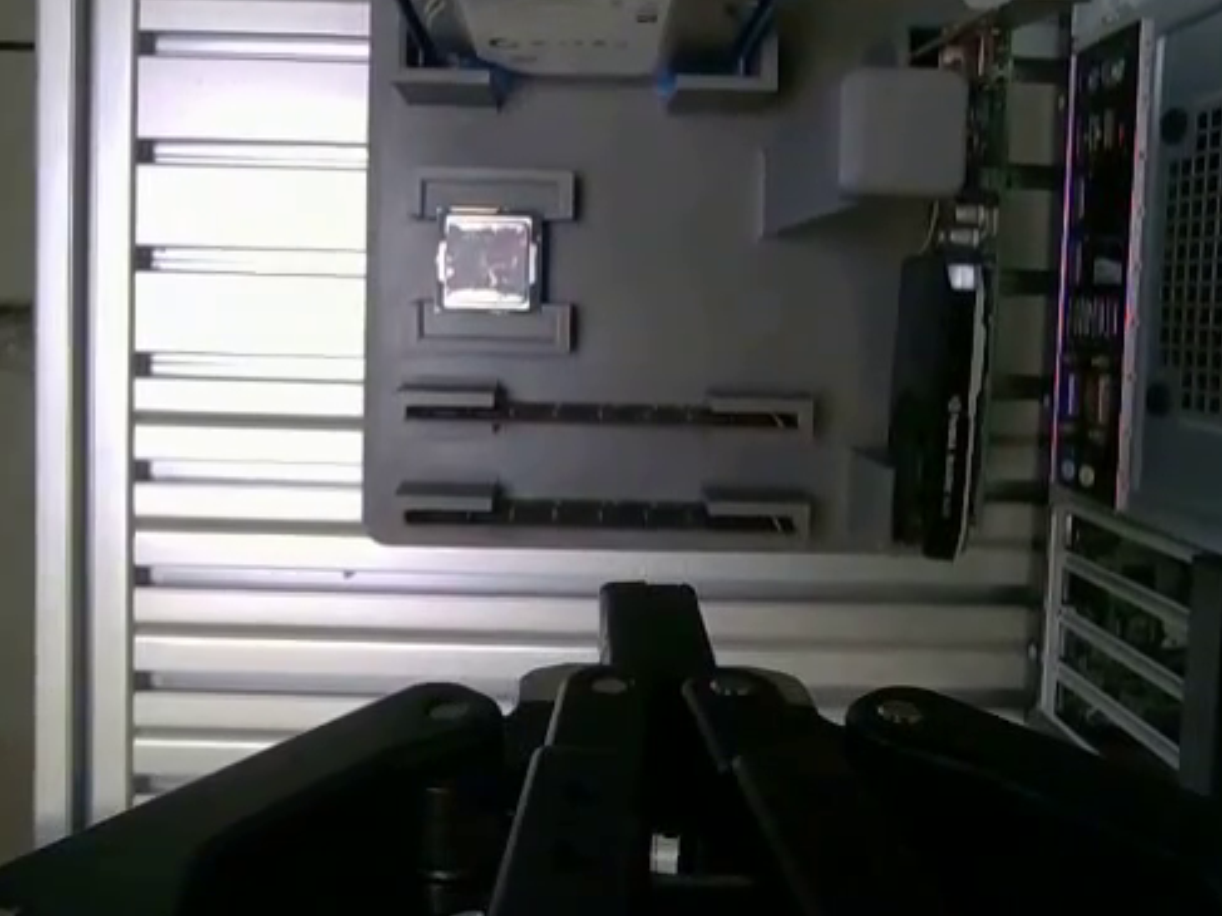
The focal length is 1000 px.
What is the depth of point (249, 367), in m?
0.37
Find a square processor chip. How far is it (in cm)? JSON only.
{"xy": [485, 247], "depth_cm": 34.7}
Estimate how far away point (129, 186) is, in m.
0.36
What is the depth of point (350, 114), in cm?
36.3
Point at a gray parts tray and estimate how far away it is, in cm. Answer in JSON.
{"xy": [686, 390], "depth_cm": 36.1}
